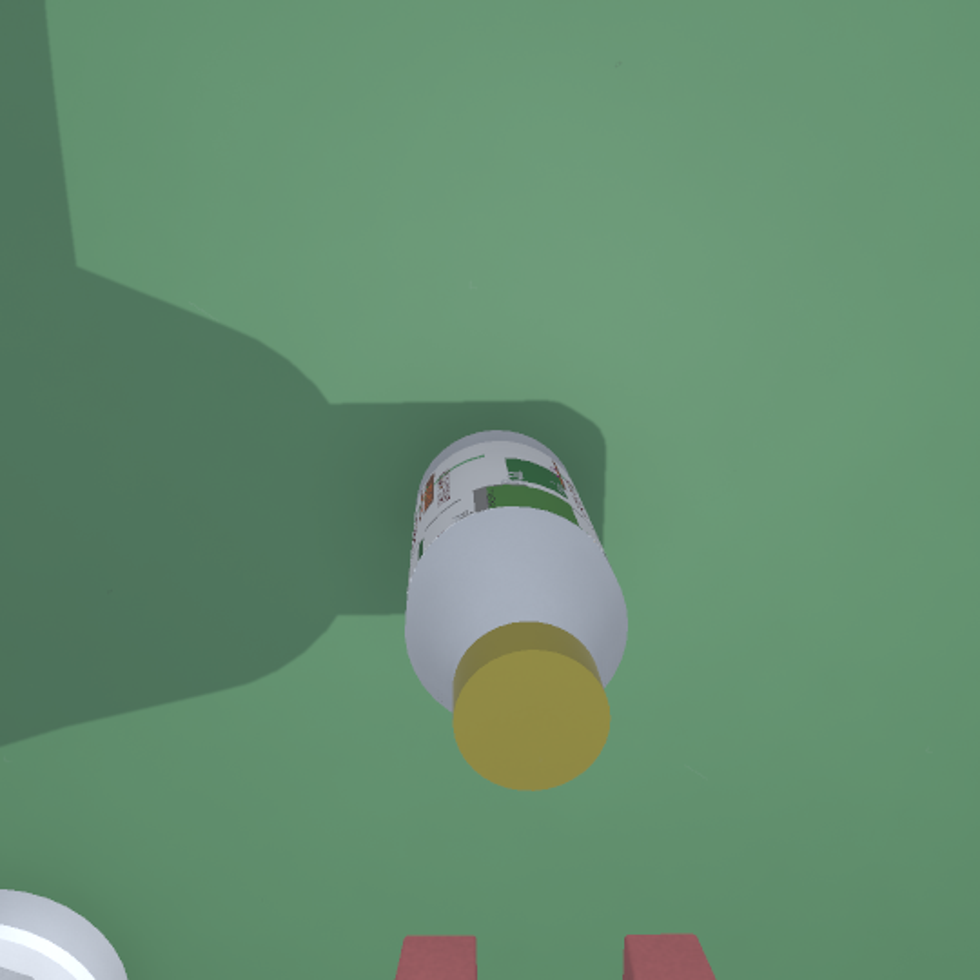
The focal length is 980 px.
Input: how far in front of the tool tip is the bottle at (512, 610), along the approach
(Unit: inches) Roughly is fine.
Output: 3in
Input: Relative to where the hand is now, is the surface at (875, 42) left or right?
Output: right
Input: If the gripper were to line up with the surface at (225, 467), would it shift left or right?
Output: left
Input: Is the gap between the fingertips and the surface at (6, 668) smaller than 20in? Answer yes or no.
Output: yes
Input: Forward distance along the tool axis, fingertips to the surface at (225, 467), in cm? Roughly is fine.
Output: 19cm
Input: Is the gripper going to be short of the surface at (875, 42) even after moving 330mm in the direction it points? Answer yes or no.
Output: no
